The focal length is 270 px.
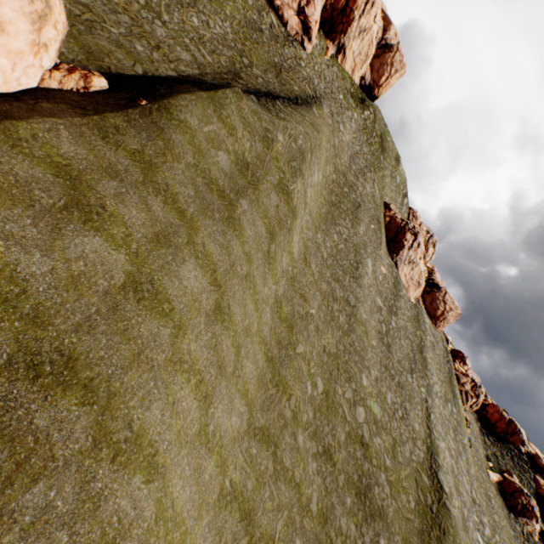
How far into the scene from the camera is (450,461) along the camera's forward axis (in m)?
30.9

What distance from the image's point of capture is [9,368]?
6.81 meters

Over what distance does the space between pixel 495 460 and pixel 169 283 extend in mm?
64216

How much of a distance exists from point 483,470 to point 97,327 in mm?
56794

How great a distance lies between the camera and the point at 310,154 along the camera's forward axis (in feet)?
80.5

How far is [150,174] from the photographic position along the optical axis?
11594mm

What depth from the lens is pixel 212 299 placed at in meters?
12.5

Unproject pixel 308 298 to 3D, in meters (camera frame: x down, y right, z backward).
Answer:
(2.25, 3.04, -22.91)

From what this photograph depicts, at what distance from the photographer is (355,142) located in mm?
46500

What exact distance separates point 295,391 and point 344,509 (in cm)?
834

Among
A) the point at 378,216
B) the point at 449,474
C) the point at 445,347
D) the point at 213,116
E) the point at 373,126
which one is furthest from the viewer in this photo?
the point at 373,126

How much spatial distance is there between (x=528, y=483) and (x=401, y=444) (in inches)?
1638

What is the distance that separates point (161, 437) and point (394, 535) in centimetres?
2177

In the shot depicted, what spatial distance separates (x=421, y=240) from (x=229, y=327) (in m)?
46.5

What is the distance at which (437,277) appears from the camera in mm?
51219

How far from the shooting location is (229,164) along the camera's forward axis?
15922mm

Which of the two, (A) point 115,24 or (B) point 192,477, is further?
(A) point 115,24

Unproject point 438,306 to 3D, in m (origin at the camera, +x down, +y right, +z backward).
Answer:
(6.19, 29.90, -48.94)

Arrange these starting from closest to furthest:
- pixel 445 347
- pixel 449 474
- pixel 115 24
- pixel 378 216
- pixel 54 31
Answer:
pixel 54 31 < pixel 115 24 < pixel 449 474 < pixel 378 216 < pixel 445 347

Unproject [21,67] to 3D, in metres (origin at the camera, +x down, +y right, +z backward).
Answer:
(-7.96, -9.74, -10.59)

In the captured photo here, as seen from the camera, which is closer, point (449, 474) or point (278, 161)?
point (278, 161)

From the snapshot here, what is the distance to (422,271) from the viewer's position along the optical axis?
166 ft

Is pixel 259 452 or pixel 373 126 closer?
pixel 259 452
